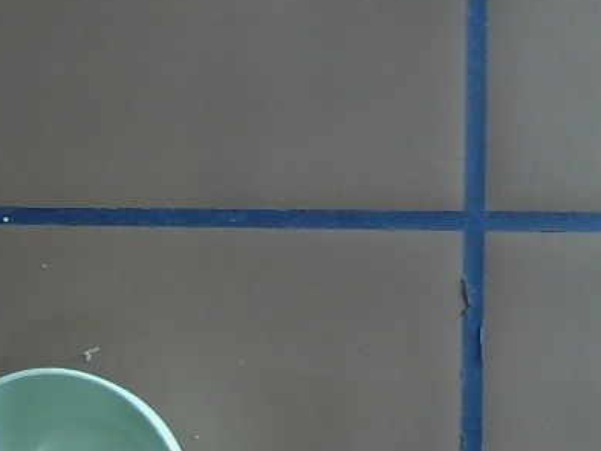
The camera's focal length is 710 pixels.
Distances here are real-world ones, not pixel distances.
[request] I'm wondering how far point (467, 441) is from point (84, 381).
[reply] approx 188 mm
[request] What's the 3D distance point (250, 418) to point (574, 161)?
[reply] Just about 208 mm.
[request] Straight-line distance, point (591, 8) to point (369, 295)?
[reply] ~181 mm
